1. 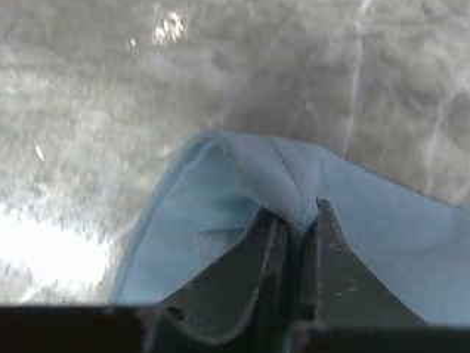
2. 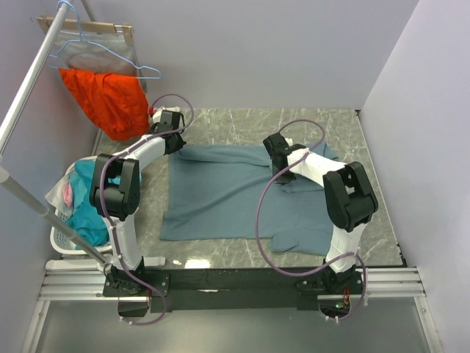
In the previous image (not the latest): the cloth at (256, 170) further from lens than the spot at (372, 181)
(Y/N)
N.
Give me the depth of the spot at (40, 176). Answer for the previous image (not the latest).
19.6 centimetres.
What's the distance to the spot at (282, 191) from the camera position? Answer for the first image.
14.0 centimetres.
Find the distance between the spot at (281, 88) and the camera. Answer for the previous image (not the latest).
19.4 centimetres.
